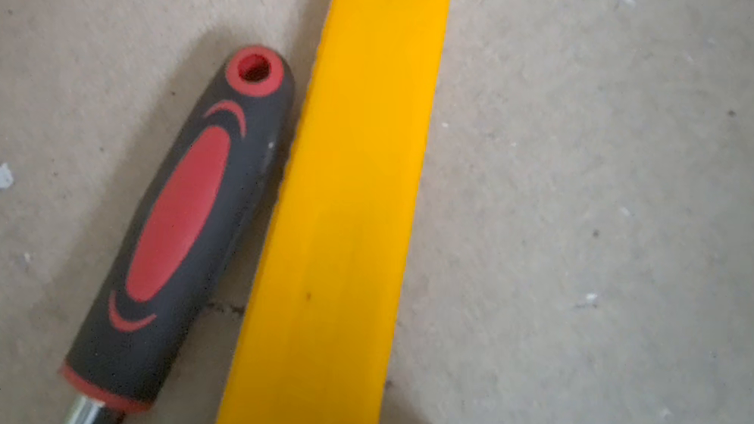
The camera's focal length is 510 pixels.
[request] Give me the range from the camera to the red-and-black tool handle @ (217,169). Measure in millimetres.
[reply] 91 mm
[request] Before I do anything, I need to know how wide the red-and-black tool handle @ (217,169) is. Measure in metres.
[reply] 0.018 m
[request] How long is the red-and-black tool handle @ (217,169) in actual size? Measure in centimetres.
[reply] 6.5 cm
